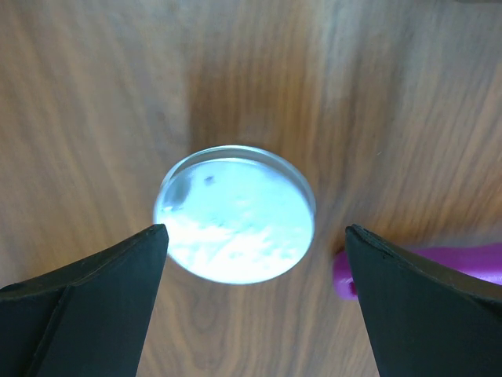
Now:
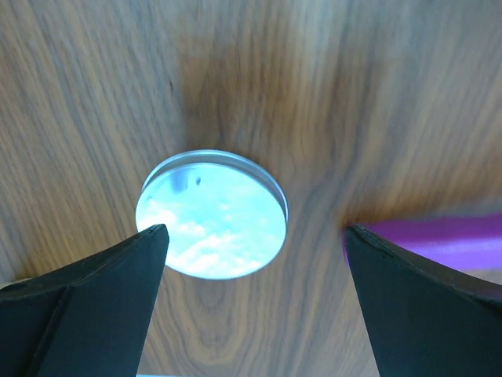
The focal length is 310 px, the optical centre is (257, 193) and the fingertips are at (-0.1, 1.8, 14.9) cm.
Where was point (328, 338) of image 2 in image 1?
[323, 365]
